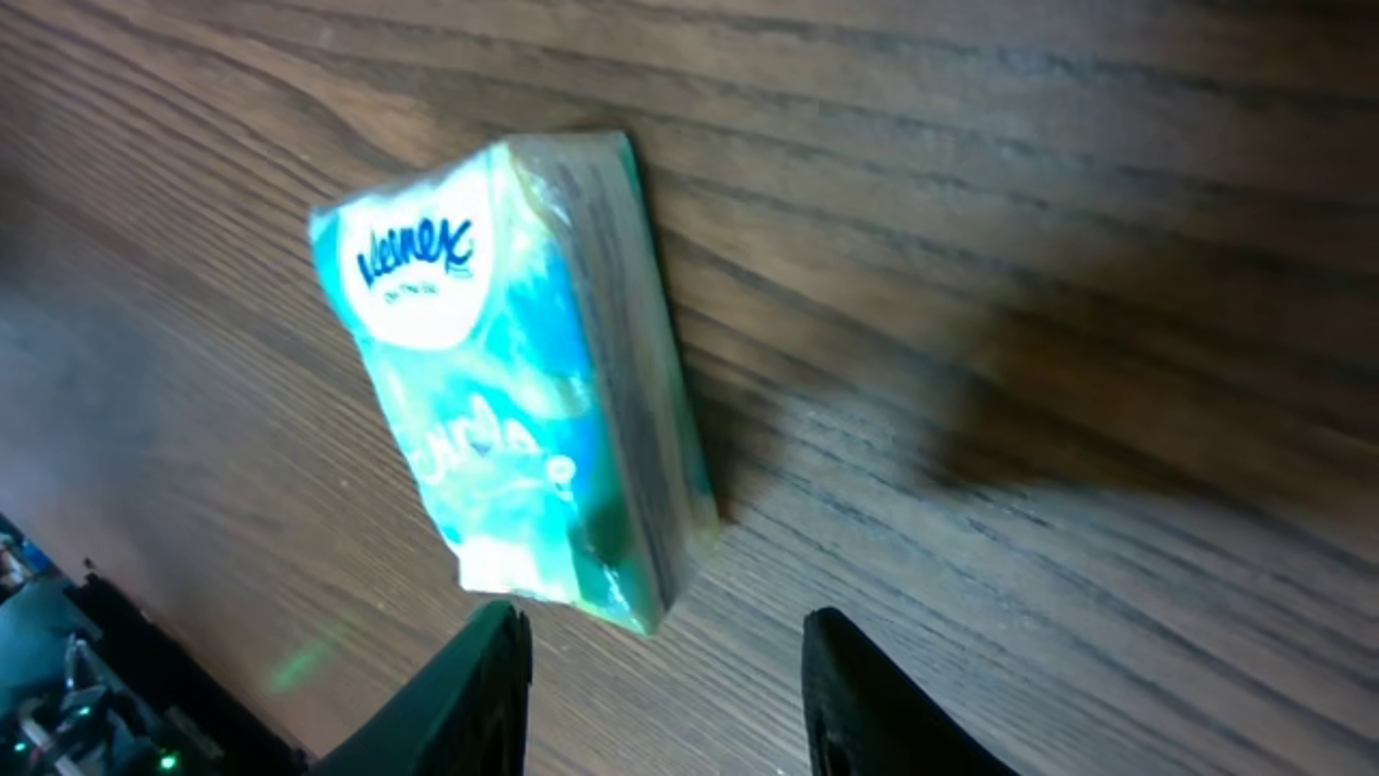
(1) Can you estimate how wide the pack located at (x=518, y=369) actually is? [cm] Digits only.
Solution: 4.9
